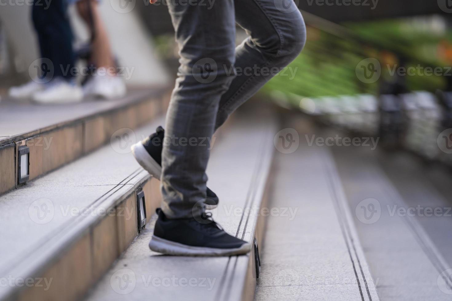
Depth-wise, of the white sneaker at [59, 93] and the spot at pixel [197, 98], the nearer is the spot at pixel [197, 98].
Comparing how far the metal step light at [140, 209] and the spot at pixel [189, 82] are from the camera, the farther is the metal step light at [140, 209].
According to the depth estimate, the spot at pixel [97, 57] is 3.84 metres from the camera.
